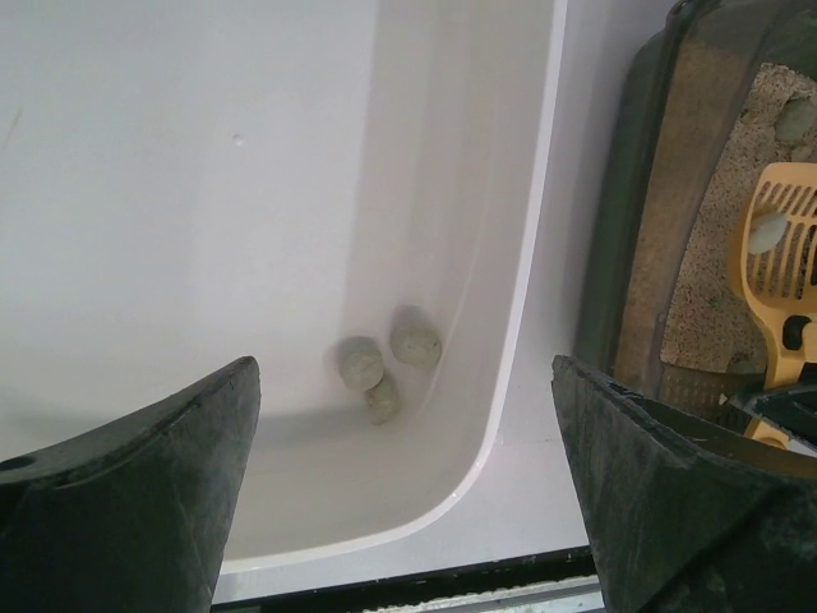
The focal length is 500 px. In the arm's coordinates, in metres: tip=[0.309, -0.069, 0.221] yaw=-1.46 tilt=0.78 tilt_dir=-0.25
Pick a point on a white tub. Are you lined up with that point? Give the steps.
White tub: at (259, 178)
Spot straight below the gripper: (310, 291)
Offset right in the picture ≈ -0.030 m
Offset up in the picture ≈ 0.075 m
Picture right, in the arm's axes = (cos(yaw), sin(yaw)) = (cos(-1.46), sin(-1.46)) = (0.111, -0.994)
Picture up, in the arm's axes = (-sin(yaw), cos(yaw)) = (0.994, 0.111)
Move = offset right · picture right + offset up · picture up = -0.030 · (0.111, -0.994) + 0.075 · (0.994, 0.111) = (0.071, 0.038) m
Goal = tip + move = (0.309, -0.069) + (0.071, 0.038) = (0.380, -0.031) m
Distance to move = √(0.071² + 0.038²) = 0.081 m
Lined up (within 0.02 m)? 0.081 ≥ 0.02, so no
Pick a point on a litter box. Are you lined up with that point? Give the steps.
Litter box: at (691, 75)
Spot straight below the gripper: (310, 291)
Offset right in the picture ≈ 0.245 m
Offset up in the picture ≈ 0.141 m
Picture right, in the arm's axes = (cos(yaw), sin(yaw)) = (cos(-1.46), sin(-1.46)) = (0.111, -0.994)
Picture up, in the arm's axes = (-sin(yaw), cos(yaw)) = (0.994, 0.111)
Move = offset right · picture right + offset up · picture up = 0.245 · (0.111, -0.994) + 0.141 · (0.994, 0.111) = (0.167, -0.228) m
Goal = tip + move = (0.309, -0.069) + (0.167, -0.228) = (0.476, -0.297) m
Distance to move = √(0.167² + (-0.228)²) = 0.283 m
Lined up (within 0.02 m)? 0.283 ≥ 0.02, so no
